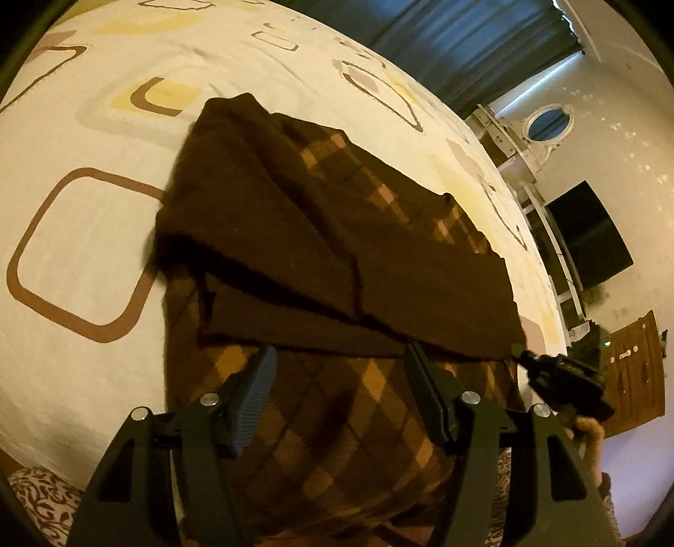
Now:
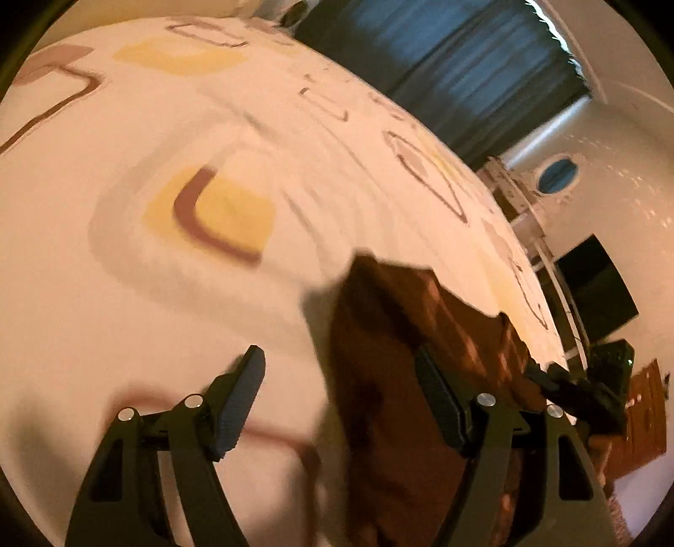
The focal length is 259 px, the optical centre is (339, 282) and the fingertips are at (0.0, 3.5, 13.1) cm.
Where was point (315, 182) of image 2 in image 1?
[240, 80]
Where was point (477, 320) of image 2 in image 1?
[404, 183]
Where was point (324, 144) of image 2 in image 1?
[261, 63]
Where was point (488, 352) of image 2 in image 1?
[416, 209]
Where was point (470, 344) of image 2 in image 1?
[384, 189]
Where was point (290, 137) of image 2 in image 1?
[229, 59]
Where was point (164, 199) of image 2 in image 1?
[126, 94]
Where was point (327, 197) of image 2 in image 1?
[247, 86]
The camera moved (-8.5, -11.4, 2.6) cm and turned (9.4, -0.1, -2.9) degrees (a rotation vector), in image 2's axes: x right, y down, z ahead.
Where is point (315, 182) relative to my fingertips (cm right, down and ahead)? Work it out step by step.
Match in image 1: (240, 80)
Lens distortion: too large to triangulate
Depth ≈ 23.5 cm
Right of the camera ≈ -2.3 cm
Down from the camera ≈ -9.6 cm
From the fingertips = (right, down, depth) − fingertips = (-2.3, -9.6, 23.5) − (0.0, 3.5, 13.1) = (-2.3, -13.1, 10.4) cm
Between the fingers? no
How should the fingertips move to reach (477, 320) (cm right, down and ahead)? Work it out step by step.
Match in image 1: (404, 183)
Lens distortion: too large to triangulate
Depth ≈ 27.7 cm
Right of the camera ≈ 16.5 cm
Down from the camera ≈ 4.6 cm
From the fingertips = (right, down, depth) − fingertips = (16.5, 4.6, 27.7) − (0.0, 3.5, 13.1) = (16.5, 1.1, 14.6) cm
Between the fingers? no
